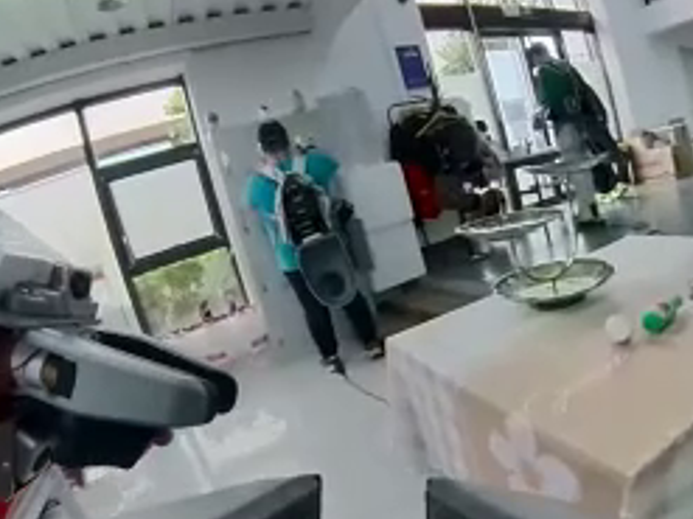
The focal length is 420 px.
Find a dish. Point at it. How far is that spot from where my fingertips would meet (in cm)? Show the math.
Where the fingertips would meet: at (354, 476), depth ≈ 10.7 cm
Dish: at (556, 284), depth ≈ 81.7 cm
Ahead = object depth - fingertip depth = 81.7 - 10.7 = 71.0 cm
Right of the fingertips ≈ 36.1 cm
Down from the fingertips ≈ -3.9 cm
Distance = √(ahead² + right² + down²) = √(71.0² + 36.1² + (-3.9)²) = 79.7 cm
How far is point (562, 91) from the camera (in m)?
3.23
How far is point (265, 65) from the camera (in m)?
3.41
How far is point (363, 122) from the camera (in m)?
3.55
